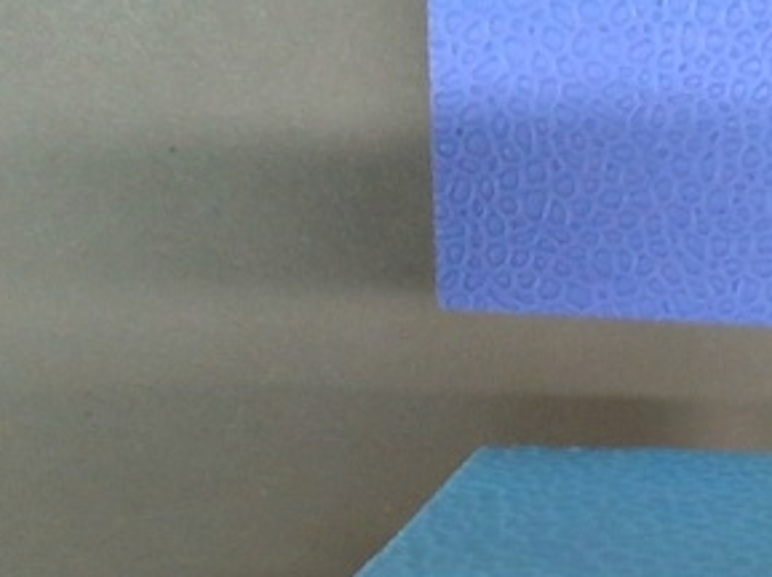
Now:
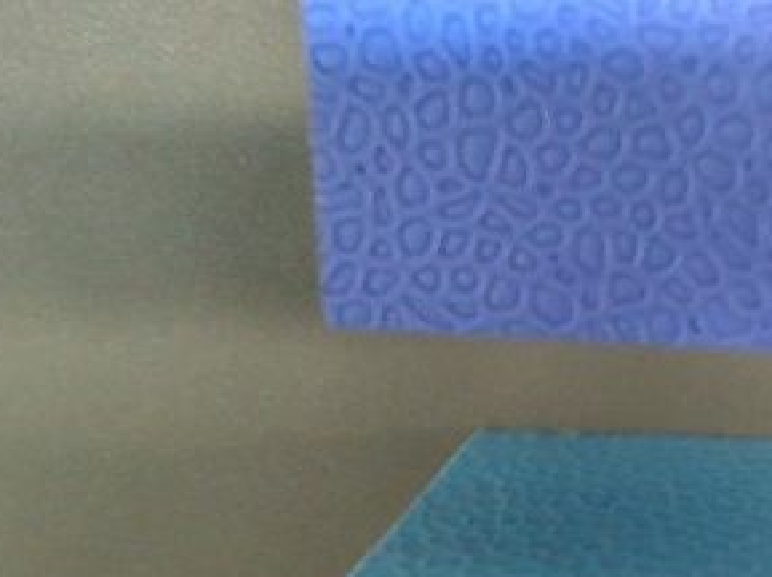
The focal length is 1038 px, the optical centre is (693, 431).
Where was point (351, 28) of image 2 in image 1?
[459, 130]
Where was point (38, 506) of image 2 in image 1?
[184, 446]
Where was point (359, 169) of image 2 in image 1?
[462, 213]
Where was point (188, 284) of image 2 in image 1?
[304, 281]
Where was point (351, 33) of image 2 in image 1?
[459, 133]
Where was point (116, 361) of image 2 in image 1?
[248, 338]
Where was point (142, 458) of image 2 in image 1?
[265, 409]
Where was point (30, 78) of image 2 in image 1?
[195, 134]
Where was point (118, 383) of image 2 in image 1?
[249, 353]
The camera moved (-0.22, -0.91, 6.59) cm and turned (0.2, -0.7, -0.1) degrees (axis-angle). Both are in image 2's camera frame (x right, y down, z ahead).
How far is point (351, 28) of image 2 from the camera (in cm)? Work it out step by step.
Same point in image 1: (459, 130)
Lens distortion: small
Without the rotation = (459, 130) rotated by (-0.2, 0.7, 0.1) degrees = (473, 134)
Parallax in x = 473 − 351 = 122 px
Pixels from centre = 473 − 693 = -220 px
Depth = (focal length × move right − pixels from centre × move ahead) / parallax = (1038 × (-0.22) − (-220) × 6.59) / 122 = (-228.36 − (-1449.8)) / 122 = 1221.44 / 122 = 10.0 cm
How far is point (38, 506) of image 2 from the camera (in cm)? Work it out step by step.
Same point in image 1: (184, 446)
Lens distortion: small
Without the rotation = (184, 446) rotated by (-0.2, 0.7, 0.1) degrees = (200, 449)
Parallax in x = 200 − 38 = 162 px
Pixels from centre = 200 − 693 = -493 px
Depth = (focal length × move right − pixels from centre × move ahead) / parallax = (1038 × (-0.22) − (-493) × 6.59) / 162 = (-228.36 − (-3248.87)) / 162 = 3020.51 / 162 = 18.6 cm
